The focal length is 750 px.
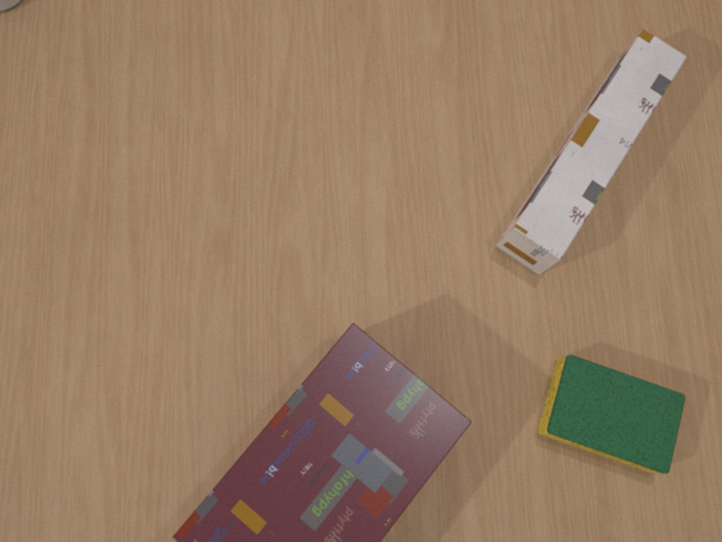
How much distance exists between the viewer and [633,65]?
0.54m

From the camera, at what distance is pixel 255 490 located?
437mm

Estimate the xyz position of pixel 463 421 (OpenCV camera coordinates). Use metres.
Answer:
(0.062, 0.092, 0.457)

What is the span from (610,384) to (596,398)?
15mm

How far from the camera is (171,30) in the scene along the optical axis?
565mm

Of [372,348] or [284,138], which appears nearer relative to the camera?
[372,348]

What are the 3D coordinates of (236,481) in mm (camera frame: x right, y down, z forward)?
(-73, 123, 437)

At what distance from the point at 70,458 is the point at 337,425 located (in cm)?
18.2

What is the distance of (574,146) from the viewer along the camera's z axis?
521mm

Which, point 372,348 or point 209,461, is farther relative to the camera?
point 209,461

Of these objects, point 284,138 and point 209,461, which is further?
point 284,138

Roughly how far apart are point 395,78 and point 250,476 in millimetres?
313

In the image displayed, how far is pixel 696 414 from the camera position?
53.3 centimetres

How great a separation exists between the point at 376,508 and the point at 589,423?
0.16 m

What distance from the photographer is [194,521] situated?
430 mm

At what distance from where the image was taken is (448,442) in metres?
0.45

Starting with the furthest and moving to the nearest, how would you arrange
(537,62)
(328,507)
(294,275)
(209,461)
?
(537,62) → (294,275) → (209,461) → (328,507)

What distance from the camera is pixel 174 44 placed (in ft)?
1.85

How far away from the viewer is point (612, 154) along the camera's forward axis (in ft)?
1.71

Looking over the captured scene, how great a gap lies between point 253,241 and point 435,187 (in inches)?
5.50

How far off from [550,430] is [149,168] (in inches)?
13.10

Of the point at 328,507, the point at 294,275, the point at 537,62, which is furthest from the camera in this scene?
the point at 537,62

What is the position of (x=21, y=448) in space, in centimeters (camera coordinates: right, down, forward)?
(-22.1, 11.5, 48.7)
